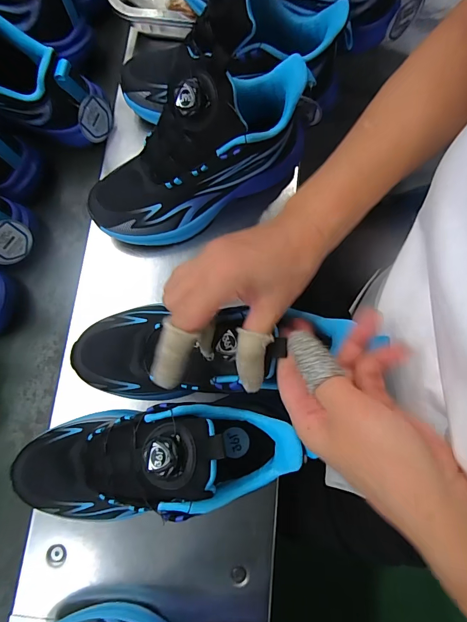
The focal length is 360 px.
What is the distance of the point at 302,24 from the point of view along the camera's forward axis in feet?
1.22

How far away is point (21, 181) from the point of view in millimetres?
402

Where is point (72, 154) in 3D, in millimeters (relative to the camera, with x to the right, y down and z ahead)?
(-206, -200, 450)

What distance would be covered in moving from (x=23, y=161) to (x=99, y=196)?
0.388 feet

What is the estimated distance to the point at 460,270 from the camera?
0.18m

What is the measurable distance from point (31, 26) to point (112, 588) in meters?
0.61

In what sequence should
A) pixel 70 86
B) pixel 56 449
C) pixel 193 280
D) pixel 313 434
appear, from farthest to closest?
pixel 70 86 → pixel 56 449 → pixel 193 280 → pixel 313 434

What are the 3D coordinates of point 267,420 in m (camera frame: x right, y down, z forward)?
(0.025, 0.082, 0.265)

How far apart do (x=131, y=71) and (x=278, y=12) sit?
168 mm

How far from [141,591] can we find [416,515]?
12.10 inches

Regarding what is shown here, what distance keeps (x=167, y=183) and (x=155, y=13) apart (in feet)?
0.75

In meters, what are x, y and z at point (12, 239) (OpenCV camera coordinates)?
(-0.237, -0.076, 0.377)

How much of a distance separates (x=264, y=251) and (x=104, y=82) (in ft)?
1.45

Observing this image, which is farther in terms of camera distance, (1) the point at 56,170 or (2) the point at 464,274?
(1) the point at 56,170

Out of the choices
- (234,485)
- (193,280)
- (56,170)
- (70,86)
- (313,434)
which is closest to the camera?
(313,434)

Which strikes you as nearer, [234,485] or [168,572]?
[234,485]

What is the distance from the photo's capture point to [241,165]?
34.8cm

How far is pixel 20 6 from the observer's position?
15.31 inches

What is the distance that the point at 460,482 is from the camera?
18.3 cm

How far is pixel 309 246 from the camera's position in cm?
23.9

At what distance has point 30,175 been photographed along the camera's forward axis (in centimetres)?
40.5

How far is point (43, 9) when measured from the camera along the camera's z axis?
39.5 centimetres

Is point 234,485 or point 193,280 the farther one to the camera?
point 234,485
